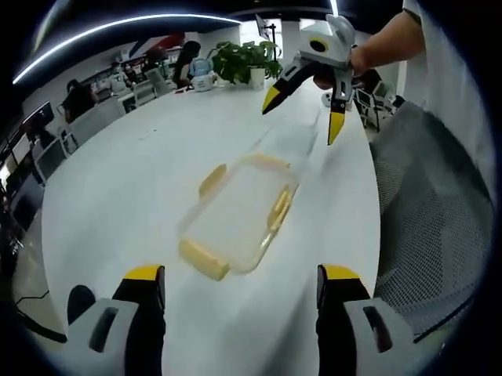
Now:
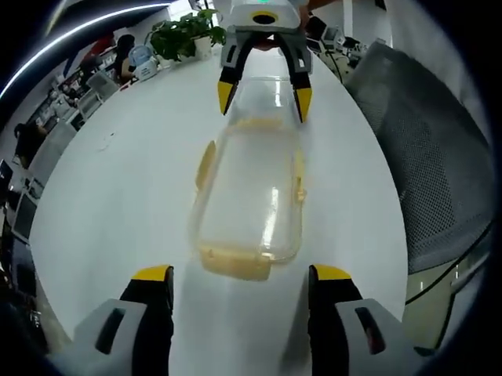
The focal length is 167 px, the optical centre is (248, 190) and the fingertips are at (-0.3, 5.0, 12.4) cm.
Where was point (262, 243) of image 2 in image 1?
[229, 252]
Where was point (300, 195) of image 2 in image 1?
[274, 225]
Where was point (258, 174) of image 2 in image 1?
[250, 200]
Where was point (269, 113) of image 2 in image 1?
[283, 154]
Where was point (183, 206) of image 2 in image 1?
[184, 205]
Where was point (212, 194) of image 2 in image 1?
[210, 205]
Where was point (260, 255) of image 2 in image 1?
[223, 260]
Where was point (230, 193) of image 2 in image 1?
[222, 208]
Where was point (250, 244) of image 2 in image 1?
[220, 250]
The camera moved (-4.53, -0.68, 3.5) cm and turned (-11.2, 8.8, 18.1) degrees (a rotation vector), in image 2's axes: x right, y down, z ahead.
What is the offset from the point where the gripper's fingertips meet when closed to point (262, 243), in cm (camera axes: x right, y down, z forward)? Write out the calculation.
Match in image 1: (229, 252)
Lens distortion: small
With the camera's turn undone = (229, 252) rotated by (11.2, -8.8, -18.1) degrees = (219, 225)
Disparity in x = 219 - 262 = -43 px
Pixels from centre = 219 - 248 = -29 px
Depth = (focal length * move right - pixels from centre * move ahead) / disparity = (167 * (-4.53) - (-29) * 3.5) / (-43) = (-756.51 - (-101.5)) / (-43) = -655.01 / (-43) = 15.2 cm
Right of the camera ~ 1.3 cm
Down from the camera ~ 5.0 cm
From the fingertips = (right, down, depth) - fingertips = (1.3, 5.0, 15.2) - (-0.3, 5.0, 12.4) = (1.6, 0.0, 2.8) cm
If I closed now, would that point be between the fingertips? no
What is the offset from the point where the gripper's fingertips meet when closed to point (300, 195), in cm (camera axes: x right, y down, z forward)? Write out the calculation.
Match in image 1: (274, 225)
Lens distortion: small
With the camera's turn undone = (274, 225) rotated by (11.2, -8.8, -18.1) degrees = (252, 187)
Disparity in x = 252 - 300 = -48 px
Pixels from centre = 252 - 248 = 4 px
Depth = (focal length * move right - pixels from centre * move ahead) / disparity = (167 * (-4.53) - 4 * 3.5) / (-48) = (-756.51 - 14) / (-48) = -770.51 / (-48) = 16.1 cm
Right of the camera ~ 5.3 cm
Down from the camera ~ 0.5 cm
From the fingertips = (right, down, depth) - fingertips = (5.3, 0.5, 16.1) - (-0.3, 5.0, 12.4) = (5.6, -4.5, 3.7) cm
If I closed now, would that point be between the fingertips? no
